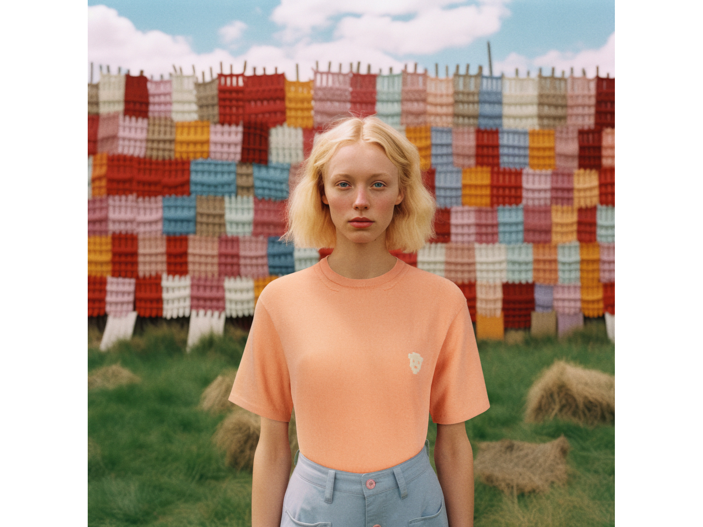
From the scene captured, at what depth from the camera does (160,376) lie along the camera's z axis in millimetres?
3164

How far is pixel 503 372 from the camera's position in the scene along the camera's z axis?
309cm

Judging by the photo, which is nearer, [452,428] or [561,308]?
[452,428]

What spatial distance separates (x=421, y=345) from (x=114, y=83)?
3.20 m

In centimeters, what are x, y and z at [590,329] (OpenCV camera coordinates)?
(167, 46, 341)

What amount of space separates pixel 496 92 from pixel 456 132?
0.38 meters

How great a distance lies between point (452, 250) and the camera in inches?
135

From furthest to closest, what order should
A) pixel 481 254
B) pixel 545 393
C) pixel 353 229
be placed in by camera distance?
1. pixel 481 254
2. pixel 545 393
3. pixel 353 229

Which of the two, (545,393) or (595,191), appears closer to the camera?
(545,393)

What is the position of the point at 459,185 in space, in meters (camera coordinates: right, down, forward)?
(0.77, -0.56, 3.50)

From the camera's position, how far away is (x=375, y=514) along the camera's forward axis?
46.0 inches

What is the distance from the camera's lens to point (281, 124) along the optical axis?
11.1 feet

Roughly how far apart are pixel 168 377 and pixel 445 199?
7.32ft

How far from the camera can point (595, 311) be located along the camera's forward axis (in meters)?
3.43

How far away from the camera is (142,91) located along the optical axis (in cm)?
342

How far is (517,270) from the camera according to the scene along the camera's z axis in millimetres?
3471

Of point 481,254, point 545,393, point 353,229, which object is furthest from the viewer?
point 481,254

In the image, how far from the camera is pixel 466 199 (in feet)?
11.5

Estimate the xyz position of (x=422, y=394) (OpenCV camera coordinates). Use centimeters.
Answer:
(18, 33, 123)

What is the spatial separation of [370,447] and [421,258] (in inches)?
90.7

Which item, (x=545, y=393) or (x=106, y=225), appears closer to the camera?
(x=545, y=393)

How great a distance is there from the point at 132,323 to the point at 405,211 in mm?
2732

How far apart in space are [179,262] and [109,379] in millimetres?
890
